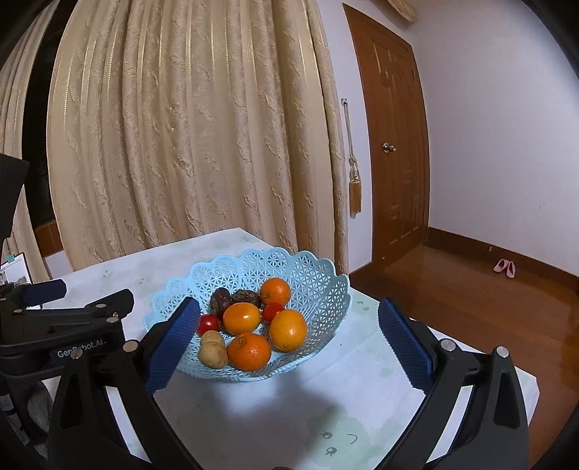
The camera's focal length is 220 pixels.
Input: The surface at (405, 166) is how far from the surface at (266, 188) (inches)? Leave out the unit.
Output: 50.5
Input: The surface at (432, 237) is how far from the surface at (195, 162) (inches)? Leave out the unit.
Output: 88.7
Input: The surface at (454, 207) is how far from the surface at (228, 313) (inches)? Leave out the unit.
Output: 89.3
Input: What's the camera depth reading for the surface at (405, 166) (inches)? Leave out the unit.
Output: 60.5
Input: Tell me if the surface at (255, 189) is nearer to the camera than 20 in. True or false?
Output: false
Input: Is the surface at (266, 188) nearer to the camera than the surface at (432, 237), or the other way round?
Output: surface at (266, 188)
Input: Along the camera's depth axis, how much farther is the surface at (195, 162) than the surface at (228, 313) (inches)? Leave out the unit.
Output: 20.2
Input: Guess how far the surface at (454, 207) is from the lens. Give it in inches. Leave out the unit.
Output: 66.8
